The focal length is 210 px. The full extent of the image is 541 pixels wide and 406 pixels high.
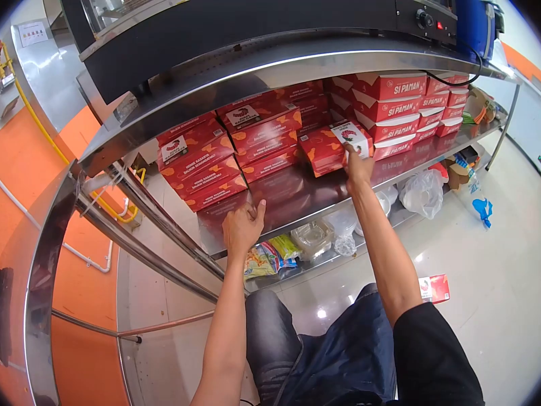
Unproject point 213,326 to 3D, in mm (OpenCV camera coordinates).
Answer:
(-100, 216, 311)

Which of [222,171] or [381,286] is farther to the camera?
[222,171]

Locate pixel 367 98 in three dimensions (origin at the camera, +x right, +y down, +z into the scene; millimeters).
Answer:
(238, -259, 429)

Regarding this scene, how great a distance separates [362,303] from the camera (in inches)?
21.07

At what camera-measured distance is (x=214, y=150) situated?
442 mm

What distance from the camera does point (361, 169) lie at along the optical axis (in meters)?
0.408

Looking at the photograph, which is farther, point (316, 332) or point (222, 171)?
point (316, 332)

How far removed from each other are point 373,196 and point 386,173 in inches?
10.99

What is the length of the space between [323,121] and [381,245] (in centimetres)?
48.3

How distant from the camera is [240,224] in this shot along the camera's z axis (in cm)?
43.8

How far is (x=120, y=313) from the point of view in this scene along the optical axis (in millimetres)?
813

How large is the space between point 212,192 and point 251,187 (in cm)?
12.2

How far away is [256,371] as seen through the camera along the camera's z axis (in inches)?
16.80

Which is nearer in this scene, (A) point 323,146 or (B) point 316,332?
(A) point 323,146

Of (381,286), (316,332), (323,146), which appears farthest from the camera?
(316,332)

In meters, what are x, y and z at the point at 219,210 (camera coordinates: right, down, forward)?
(-0.146, 0.021, 0.587)

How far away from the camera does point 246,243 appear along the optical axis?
435mm

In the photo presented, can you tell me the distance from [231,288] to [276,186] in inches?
13.77

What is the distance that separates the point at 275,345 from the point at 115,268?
1061mm

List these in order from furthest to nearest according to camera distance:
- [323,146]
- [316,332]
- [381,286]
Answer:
[316,332], [323,146], [381,286]

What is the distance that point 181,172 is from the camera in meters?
0.432

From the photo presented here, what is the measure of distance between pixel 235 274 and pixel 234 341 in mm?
138

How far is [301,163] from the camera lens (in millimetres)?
603
